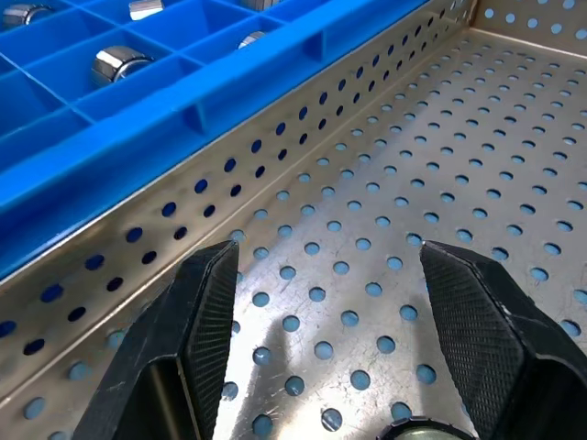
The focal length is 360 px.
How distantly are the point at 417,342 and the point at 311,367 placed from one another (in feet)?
0.13

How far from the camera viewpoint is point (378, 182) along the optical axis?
0.18 meters

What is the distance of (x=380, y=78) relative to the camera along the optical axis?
21.4 cm

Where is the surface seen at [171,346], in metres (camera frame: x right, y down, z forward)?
(-0.020, 0.021, 0.060)

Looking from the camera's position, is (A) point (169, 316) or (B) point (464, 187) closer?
(A) point (169, 316)

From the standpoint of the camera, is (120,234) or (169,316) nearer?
(169,316)

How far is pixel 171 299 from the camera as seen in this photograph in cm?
7.0

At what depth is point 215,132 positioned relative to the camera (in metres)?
0.13

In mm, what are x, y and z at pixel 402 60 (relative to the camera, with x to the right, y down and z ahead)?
(72, -102, 225)

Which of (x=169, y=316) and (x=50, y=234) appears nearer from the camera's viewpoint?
(x=169, y=316)

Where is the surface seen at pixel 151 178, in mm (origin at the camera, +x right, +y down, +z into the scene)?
(-45, -14, 118)

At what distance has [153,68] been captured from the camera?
163mm

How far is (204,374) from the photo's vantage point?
0.07 meters

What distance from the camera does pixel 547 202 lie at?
6.60 inches

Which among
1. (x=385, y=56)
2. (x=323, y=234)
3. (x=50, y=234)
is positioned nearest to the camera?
(x=50, y=234)

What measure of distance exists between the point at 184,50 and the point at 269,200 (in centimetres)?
8.4

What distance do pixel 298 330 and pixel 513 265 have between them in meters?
0.09

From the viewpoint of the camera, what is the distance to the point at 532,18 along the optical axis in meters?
0.26

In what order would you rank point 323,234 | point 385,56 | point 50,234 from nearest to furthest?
1. point 50,234
2. point 323,234
3. point 385,56

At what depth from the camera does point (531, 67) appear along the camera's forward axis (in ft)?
0.78

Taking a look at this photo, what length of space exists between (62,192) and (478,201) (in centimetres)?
17.1

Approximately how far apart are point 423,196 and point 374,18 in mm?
96

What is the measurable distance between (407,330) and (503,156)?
4.58 inches
